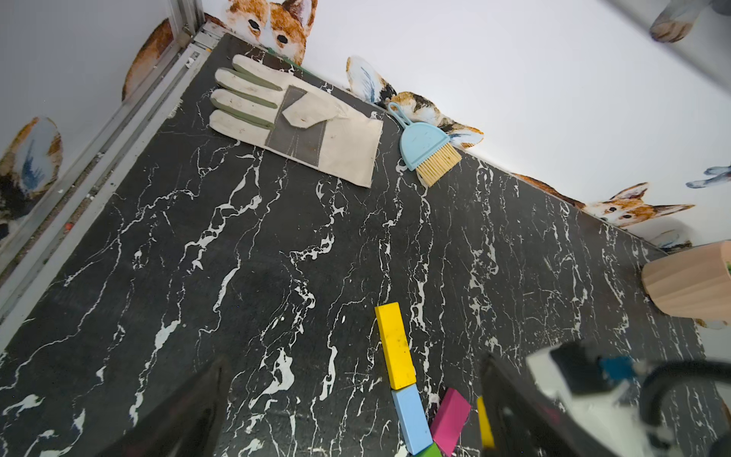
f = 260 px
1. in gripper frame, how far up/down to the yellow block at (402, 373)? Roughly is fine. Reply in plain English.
In the gripper's own frame, the vertical correction needed to align with the yellow block at (402, 373) is 8 inches down.
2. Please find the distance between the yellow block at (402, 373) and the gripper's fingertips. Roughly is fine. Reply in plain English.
The fingertips are 10 inches from the yellow block at (402, 373).
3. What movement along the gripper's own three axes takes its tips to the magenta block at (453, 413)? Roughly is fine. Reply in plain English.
I'd say 5 inches to the right, 10 inches down and 5 inches forward.
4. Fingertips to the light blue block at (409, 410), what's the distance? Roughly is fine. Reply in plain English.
10 inches from the fingertips.
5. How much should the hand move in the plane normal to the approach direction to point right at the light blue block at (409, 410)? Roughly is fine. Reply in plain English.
To line the gripper up with the light blue block at (409, 410) in its own frame, it should move 2 inches to the right and 9 inches down.
